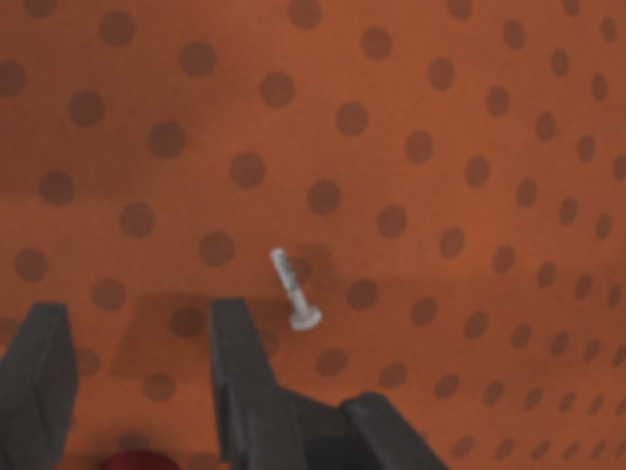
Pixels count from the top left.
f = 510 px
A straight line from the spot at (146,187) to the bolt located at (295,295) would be 4.3 centimetres long.
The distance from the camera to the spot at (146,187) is 11.1 centimetres.
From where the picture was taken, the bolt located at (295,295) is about 12.2 centimetres away.
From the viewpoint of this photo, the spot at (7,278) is 10.7 centimetres away.
